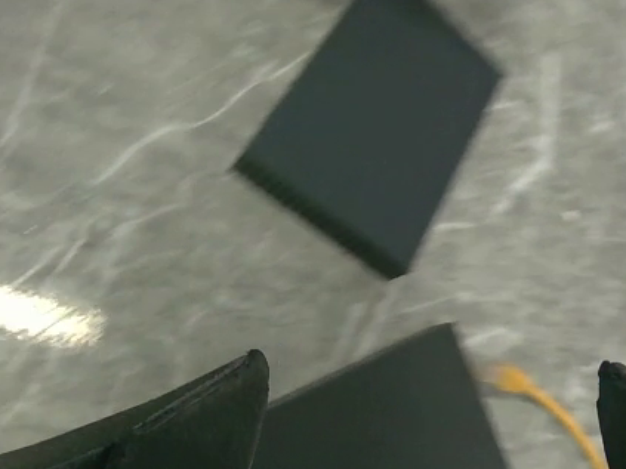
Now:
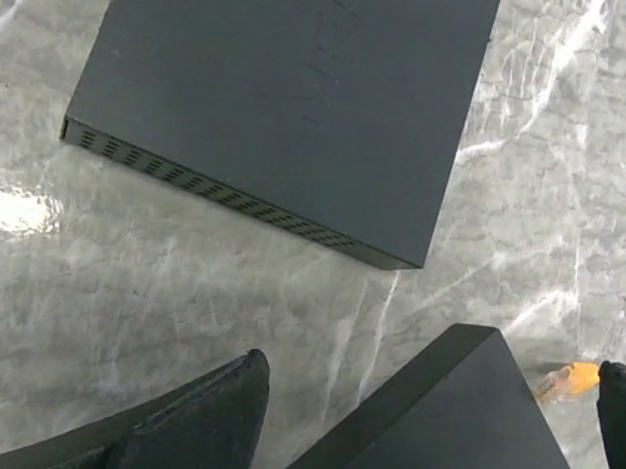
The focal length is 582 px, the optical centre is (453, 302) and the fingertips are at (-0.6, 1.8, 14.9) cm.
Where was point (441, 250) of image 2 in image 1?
[425, 281]
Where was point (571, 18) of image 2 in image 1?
[527, 163]
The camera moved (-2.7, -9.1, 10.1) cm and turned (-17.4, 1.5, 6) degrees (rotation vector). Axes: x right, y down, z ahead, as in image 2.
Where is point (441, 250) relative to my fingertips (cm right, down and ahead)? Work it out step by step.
Match in image 1: (425, 281)
Lens distortion: small
Without the rotation = (425, 281) rotated by (17.4, -1.5, -6) degrees = (396, 101)
Parallax in y = 101 − 250 = -149 px
Pixels from centre = 101 − 302 = -201 px
Depth = (focal length × move down − pixels from centre × move ahead) / parallax = (582 × (-9.1) − (-201) × 10.1) / (-149) = (-5296.2 − (-2030.1)) / (-149) = -3266.1 / (-149) = 21.9 cm
Right of the camera = (x − centre x) × depth / focal length = (441 − 453) × 21.9 / 582 = -0.5 cm
Down from the camera = (y − centre y) × depth / focal length = (250 − 302) × 21.9 / 582 = -2.0 cm
From the fingertips = (right, down, depth) − fingertips = (-0.5, -2.0, 21.9) − (-0.6, 1.8, 14.9) = (0.1, -3.8, 7.0) cm
Between the fingers? no
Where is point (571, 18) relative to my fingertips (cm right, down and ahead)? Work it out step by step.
Match in image 1: (527, 163)
Lens distortion: small
Without the rotation = (527, 163) rotated by (17.4, -1.5, -6) degrees = (493, -52)
Parallax in x = 493 − 571 = -78 px
Pixels from centre = 493 − 453 = 40 px
Depth = (focal length × move right − pixels from centre × move ahead) / parallax = (582 × (-2.7) − 40 × 10.1) / (-78) = (-1571.4 − 404) / (-78) = -1975.4 / (-78) = 25.3 cm
Right of the camera ≈ 5.2 cm
Down from the camera ≈ -12.5 cm
From the fingertips = (right, down, depth) − fingertips = (5.2, -12.5, 25.3) − (-0.6, 1.8, 14.9) = (5.8, -14.3, 10.4) cm
Between the fingers? no
